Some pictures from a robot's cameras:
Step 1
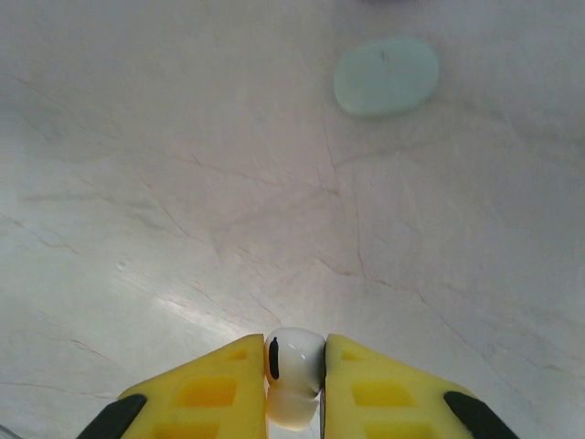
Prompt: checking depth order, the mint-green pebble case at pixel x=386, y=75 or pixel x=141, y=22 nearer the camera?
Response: mint-green pebble case at pixel x=386, y=75

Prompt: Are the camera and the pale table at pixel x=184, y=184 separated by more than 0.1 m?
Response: yep

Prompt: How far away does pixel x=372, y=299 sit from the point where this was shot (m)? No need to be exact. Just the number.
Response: 0.24

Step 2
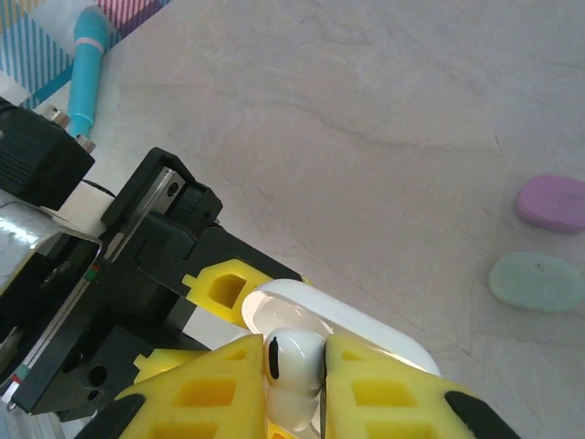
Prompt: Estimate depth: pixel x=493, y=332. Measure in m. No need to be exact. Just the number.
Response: 0.28

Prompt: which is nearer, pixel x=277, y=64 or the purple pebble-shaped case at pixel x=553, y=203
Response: purple pebble-shaped case at pixel x=553, y=203

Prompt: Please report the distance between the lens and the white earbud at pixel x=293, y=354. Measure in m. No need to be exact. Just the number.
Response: 0.08

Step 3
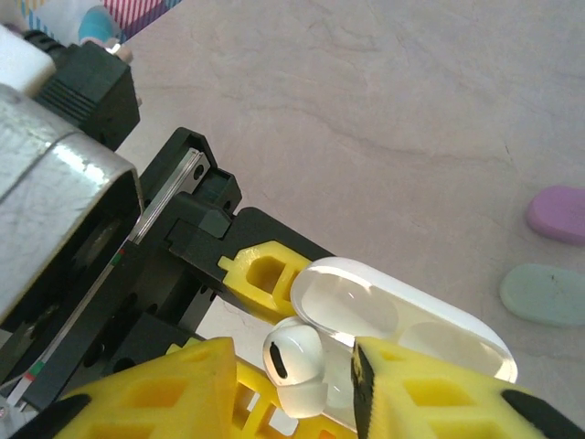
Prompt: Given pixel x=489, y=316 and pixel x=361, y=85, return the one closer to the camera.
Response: pixel x=489, y=316

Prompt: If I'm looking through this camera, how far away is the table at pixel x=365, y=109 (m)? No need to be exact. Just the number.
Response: 0.40

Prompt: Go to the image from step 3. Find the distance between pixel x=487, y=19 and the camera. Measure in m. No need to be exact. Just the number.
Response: 0.41

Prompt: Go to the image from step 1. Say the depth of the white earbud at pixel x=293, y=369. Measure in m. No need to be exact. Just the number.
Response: 0.08

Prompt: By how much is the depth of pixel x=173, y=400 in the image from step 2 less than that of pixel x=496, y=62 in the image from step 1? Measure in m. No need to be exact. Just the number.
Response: 0.16

